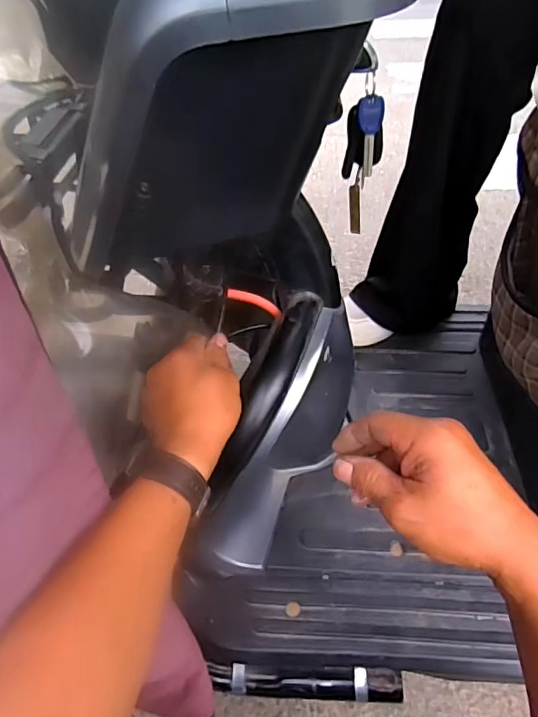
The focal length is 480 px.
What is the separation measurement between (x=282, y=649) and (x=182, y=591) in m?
0.123

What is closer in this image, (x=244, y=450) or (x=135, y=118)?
(x=135, y=118)

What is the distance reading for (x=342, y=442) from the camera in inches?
14.39

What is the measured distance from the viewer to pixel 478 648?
47.8cm

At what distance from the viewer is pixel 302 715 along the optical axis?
0.643m

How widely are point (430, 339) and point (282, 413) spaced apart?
47.6 cm

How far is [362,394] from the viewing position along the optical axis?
73.0 centimetres

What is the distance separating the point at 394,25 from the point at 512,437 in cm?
104.7

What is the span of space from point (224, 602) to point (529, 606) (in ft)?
1.169

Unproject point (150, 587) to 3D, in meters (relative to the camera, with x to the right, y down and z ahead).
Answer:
(-0.076, 0.146, 0.308)

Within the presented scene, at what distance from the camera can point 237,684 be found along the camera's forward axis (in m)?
0.505

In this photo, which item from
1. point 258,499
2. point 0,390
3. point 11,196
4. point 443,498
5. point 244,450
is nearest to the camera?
point 0,390

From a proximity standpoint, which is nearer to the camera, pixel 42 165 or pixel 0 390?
pixel 0 390

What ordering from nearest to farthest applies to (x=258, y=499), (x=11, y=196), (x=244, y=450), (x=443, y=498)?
(x=443, y=498) < (x=11, y=196) < (x=244, y=450) < (x=258, y=499)

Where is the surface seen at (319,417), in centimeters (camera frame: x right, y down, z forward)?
(6.0, 7.0, 57.3)

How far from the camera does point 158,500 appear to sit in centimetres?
33.0

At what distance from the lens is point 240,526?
0.581m

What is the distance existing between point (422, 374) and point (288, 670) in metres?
0.444

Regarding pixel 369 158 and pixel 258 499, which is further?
pixel 258 499

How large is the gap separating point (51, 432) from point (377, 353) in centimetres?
61.9

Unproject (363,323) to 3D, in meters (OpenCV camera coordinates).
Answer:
(0.151, -0.056, 0.769)

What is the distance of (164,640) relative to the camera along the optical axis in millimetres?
445

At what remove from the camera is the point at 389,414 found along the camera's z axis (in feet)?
1.126
